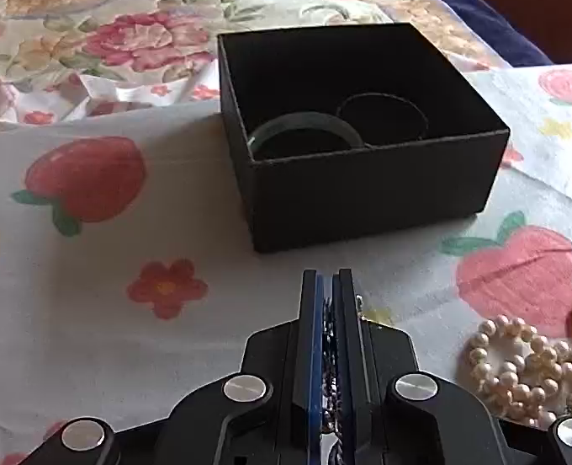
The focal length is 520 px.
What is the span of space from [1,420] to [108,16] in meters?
1.109

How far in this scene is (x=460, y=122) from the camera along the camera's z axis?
0.888 feet

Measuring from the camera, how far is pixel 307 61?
30.9 cm

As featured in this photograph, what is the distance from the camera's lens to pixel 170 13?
1.091 m

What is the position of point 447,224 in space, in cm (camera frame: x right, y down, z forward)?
(8.6, -0.3, 26.7)

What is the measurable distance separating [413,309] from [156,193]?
14.9 centimetres

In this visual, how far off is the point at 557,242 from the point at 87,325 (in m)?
0.242

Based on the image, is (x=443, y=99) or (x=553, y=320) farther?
(x=443, y=99)

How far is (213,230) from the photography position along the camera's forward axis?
0.859 ft

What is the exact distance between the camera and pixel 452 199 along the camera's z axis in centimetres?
25.3

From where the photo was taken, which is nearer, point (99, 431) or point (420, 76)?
point (99, 431)

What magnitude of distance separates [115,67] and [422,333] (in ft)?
2.839

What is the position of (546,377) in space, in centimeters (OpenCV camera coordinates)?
(10.6, 6.4, 19.0)

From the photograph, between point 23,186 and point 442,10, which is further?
point 442,10

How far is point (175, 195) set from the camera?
0.279 meters

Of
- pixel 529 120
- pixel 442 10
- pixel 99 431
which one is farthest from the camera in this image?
pixel 442 10

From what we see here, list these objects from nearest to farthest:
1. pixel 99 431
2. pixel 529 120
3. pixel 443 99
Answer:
pixel 99 431 < pixel 443 99 < pixel 529 120

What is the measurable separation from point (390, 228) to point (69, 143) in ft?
0.671

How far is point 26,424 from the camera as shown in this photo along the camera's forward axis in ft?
0.602

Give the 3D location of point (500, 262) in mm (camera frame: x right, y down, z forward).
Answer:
(108, 17, 247)

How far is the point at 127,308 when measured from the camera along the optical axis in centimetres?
22.7

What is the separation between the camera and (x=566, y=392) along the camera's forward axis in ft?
0.611

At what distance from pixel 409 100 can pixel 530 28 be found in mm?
1597
